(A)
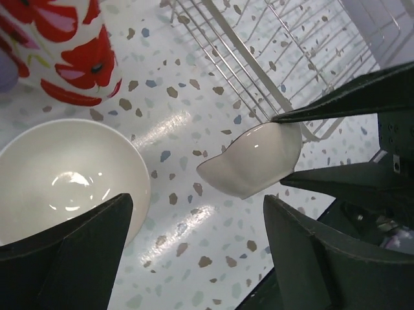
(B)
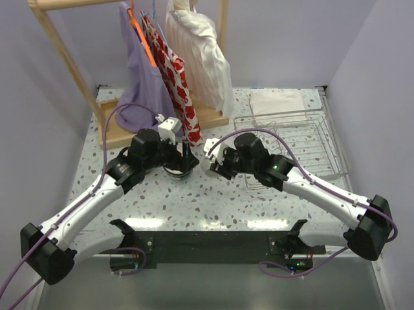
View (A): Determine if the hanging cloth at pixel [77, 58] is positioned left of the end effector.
yes
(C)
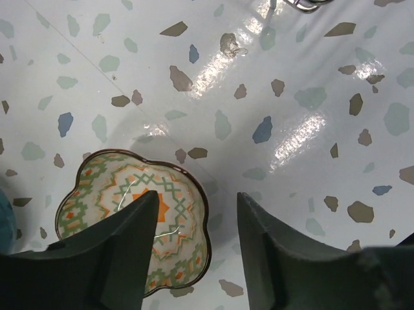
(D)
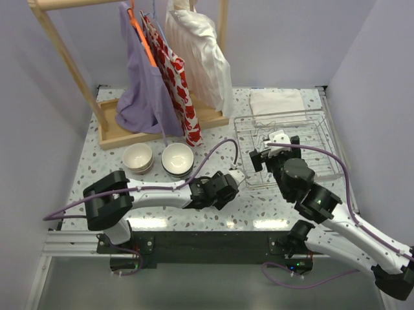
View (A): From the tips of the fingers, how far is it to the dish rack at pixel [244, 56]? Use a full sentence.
The dish rack at pixel [244, 56] is located 22.3 centimetres from the end effector's fingertips.
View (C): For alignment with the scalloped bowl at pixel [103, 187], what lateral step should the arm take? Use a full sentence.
Relative to the jaws, the side-to-side position of the scalloped bowl at pixel [103, 187] is 6.9 centimetres left.
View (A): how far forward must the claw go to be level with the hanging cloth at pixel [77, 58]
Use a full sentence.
Along where the gripper points, the separation between its tips and the hanging cloth at pixel [77, 58] is 8.8 centimetres.
